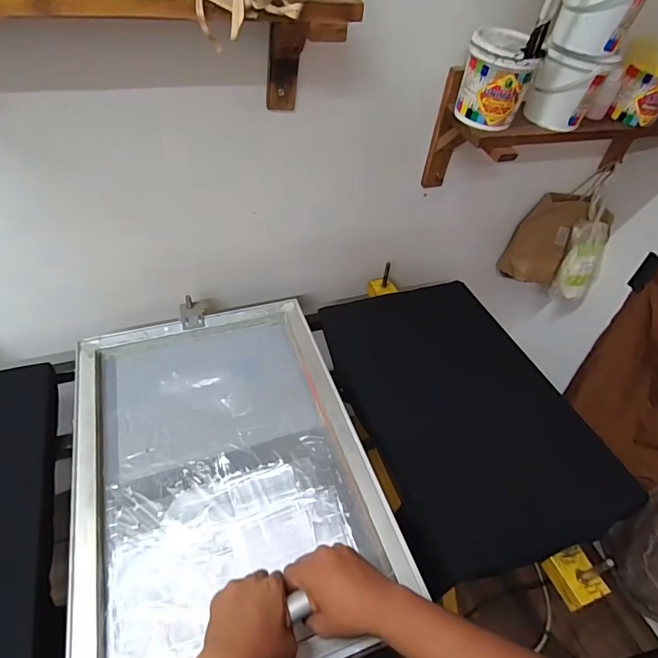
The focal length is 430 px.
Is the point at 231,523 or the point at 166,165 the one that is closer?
the point at 231,523

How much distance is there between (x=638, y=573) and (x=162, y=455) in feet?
4.154

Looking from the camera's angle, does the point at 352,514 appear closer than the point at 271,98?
Yes

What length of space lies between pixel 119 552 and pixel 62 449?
27.8 cm

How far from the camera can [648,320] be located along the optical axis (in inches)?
46.09

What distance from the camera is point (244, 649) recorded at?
1.409ft

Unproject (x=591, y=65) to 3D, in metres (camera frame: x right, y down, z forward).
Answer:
(0.430, -0.432, 0.711)

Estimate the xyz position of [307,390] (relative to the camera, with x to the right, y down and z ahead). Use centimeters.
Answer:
(-4.2, 12.2, 85.5)

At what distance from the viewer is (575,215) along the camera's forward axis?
4.000 ft

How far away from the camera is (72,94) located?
2.615 feet

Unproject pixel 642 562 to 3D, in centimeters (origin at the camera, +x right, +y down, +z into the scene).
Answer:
(82.6, 61.5, 114.5)

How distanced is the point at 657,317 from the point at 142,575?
4.282 feet

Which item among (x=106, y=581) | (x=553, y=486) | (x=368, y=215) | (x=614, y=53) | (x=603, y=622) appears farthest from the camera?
(x=603, y=622)

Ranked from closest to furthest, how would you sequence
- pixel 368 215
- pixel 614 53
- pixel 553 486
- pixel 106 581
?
1. pixel 106 581
2. pixel 614 53
3. pixel 553 486
4. pixel 368 215

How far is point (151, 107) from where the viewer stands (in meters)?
0.880

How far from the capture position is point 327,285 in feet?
4.098

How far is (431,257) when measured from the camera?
1.173 metres

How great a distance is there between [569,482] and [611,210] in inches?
30.34

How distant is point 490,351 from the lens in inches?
39.29

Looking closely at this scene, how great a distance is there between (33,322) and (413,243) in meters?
0.953

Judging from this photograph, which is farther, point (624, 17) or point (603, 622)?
point (603, 622)

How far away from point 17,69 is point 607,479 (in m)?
1.279

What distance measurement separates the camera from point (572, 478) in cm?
88.5
